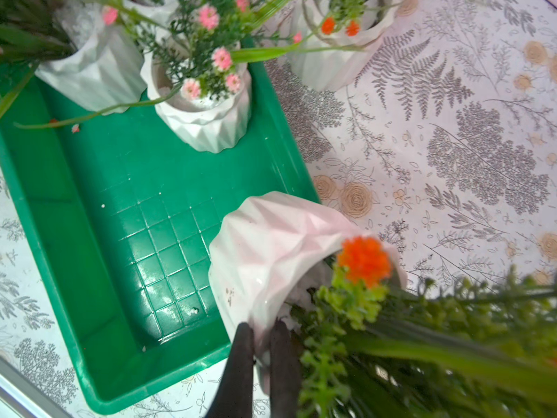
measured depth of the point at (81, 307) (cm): 20.0
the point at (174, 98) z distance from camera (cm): 18.3
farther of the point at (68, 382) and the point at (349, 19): point at (68, 382)
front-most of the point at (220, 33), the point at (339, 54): point at (220, 33)
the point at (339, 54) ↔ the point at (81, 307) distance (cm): 32.0
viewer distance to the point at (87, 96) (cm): 20.9
